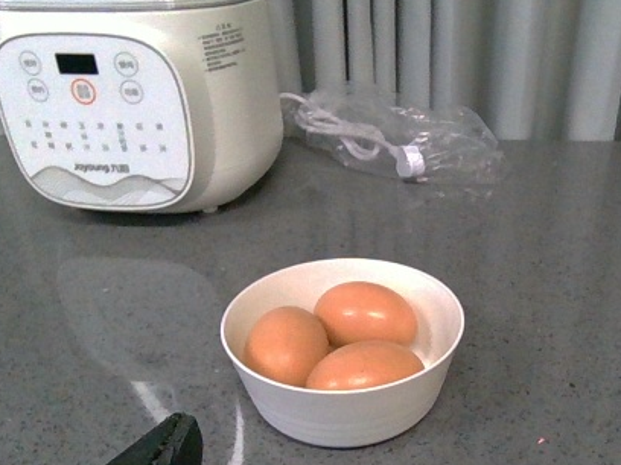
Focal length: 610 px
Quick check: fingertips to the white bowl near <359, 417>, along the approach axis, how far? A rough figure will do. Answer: 13 cm
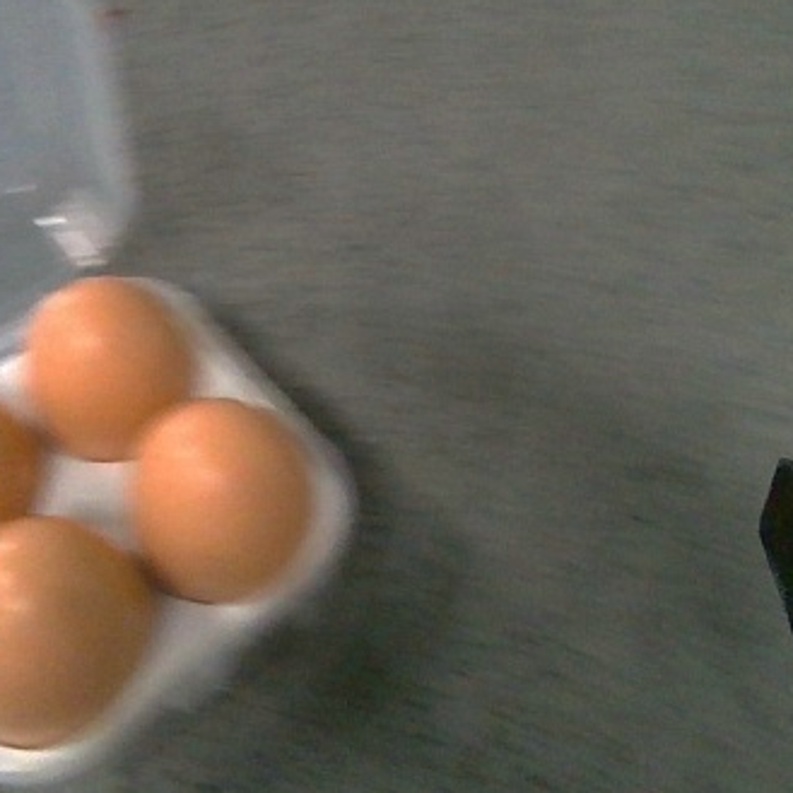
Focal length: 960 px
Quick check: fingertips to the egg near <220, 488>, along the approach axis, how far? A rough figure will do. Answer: 7 cm
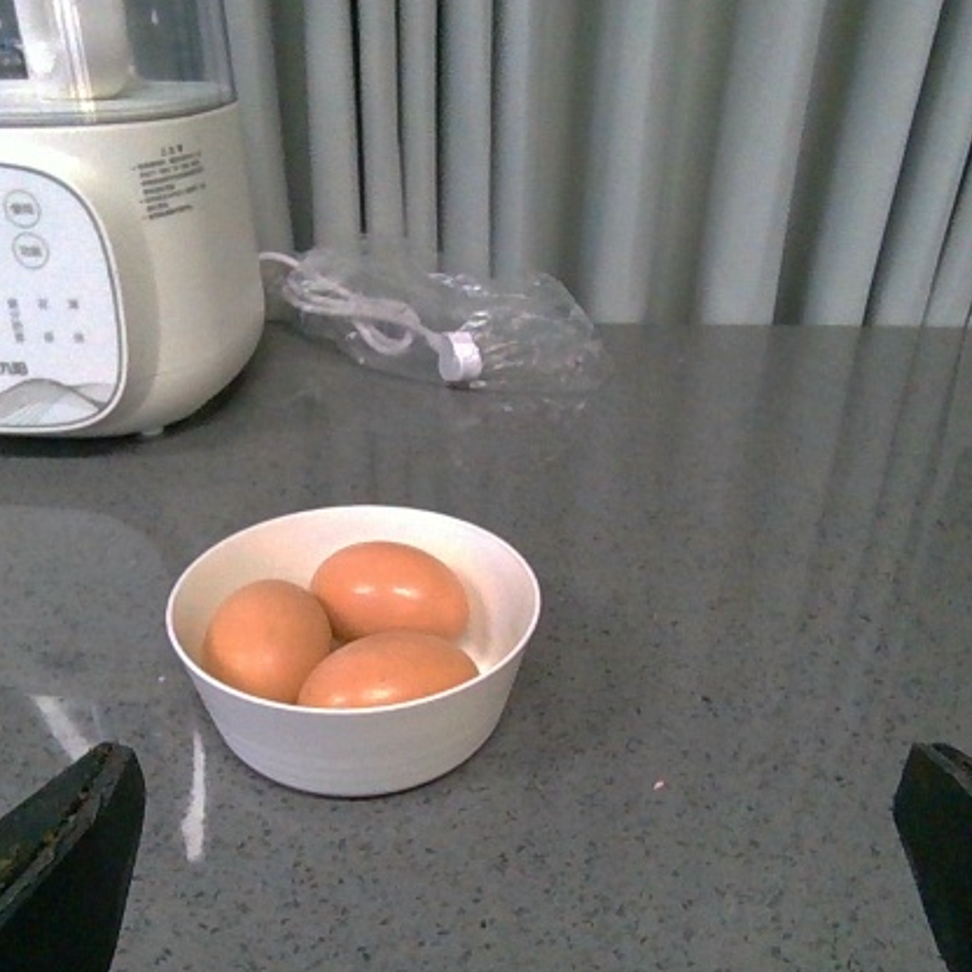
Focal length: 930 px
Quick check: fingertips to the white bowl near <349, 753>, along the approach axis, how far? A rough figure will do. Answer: 13 cm
